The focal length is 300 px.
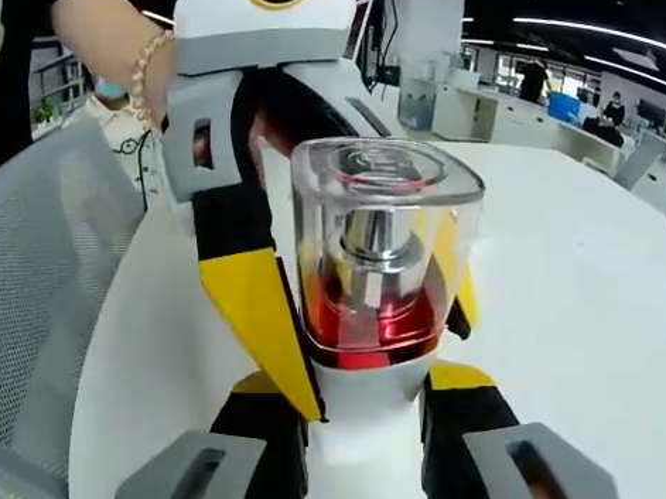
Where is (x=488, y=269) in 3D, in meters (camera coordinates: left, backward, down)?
(-0.165, -0.288, 0.023)

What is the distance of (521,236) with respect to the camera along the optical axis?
13.38 inches

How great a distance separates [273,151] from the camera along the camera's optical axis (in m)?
0.596

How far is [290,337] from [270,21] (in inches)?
4.29

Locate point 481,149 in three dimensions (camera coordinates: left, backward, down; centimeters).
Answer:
(-38.9, -68.8, -26.5)

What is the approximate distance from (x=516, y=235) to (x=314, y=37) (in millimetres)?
356

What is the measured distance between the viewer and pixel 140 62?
0.424ft

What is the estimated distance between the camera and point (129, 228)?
1.143ft

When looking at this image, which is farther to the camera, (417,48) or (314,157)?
(417,48)

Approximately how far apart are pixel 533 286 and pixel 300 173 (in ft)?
0.982

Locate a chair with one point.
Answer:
[2,317]

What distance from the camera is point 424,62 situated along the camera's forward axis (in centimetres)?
364.7

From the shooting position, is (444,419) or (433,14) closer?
(444,419)

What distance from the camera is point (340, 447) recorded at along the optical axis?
15.2 centimetres

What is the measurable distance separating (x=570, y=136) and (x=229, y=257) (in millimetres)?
2828

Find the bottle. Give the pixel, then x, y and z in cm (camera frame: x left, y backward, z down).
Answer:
[372, 317], at (-0.9, -6.8, 1.6)

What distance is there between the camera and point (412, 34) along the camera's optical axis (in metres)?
3.468

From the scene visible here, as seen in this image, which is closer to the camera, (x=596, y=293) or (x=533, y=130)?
(x=596, y=293)

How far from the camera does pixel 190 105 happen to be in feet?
0.310
